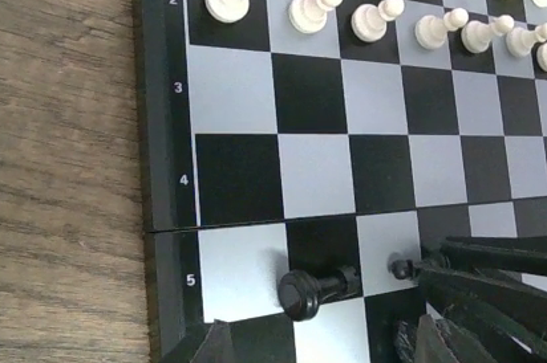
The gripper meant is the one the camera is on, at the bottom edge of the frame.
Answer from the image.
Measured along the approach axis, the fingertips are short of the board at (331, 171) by 11.2 cm.
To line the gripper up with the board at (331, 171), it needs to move 0.3 cm to the right.
